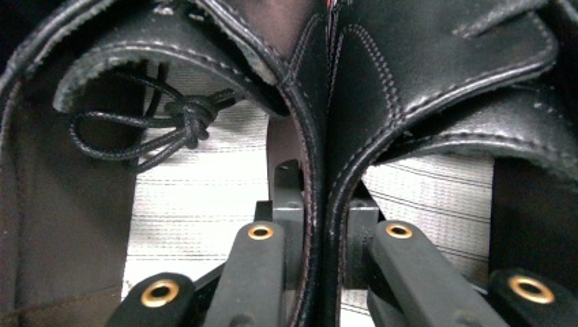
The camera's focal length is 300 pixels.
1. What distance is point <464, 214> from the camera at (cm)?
20.8
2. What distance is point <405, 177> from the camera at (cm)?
21.4
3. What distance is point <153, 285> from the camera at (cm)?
6.0
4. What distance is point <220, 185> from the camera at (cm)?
21.5
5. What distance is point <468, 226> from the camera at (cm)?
20.6
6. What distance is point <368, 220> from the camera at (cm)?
7.8
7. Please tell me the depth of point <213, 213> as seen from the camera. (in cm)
21.2
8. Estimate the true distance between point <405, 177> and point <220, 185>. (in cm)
13.4
